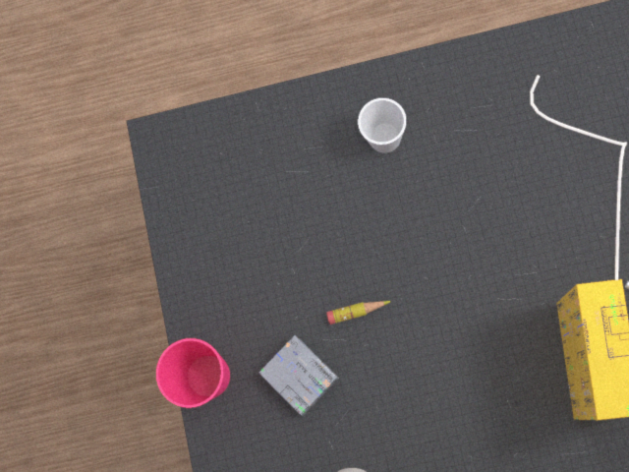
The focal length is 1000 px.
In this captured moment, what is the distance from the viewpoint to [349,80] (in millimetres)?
1494

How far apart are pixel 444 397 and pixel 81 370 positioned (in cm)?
114.1

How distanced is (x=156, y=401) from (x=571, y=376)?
1.16 meters

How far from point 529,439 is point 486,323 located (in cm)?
17.0

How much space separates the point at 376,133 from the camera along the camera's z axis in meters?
1.47

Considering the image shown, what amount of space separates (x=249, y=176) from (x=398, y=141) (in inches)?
9.16

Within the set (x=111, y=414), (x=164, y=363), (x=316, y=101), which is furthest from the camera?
(x=111, y=414)

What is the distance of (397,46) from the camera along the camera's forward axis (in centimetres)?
232.9

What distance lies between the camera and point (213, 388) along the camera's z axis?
4.699 ft

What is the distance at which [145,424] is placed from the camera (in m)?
2.24

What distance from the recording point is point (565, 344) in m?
1.36

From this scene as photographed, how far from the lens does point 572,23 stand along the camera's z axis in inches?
57.85

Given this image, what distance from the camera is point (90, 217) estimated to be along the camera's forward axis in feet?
7.69

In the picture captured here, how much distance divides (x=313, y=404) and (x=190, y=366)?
18.7cm

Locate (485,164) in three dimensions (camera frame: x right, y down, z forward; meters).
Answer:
(0.249, -0.104, 1.447)

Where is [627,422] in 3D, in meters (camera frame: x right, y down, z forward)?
(0.430, 0.256, 1.360)

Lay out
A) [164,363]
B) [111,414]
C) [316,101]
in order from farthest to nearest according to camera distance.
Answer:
[111,414] → [316,101] → [164,363]

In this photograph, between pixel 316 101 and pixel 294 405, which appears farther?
pixel 316 101

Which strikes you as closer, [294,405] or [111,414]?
[294,405]

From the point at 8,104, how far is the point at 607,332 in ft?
5.58

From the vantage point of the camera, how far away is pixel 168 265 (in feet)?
4.84

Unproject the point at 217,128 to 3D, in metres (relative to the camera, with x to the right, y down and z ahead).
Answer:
(-0.146, -0.162, 1.505)

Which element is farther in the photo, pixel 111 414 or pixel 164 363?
pixel 111 414
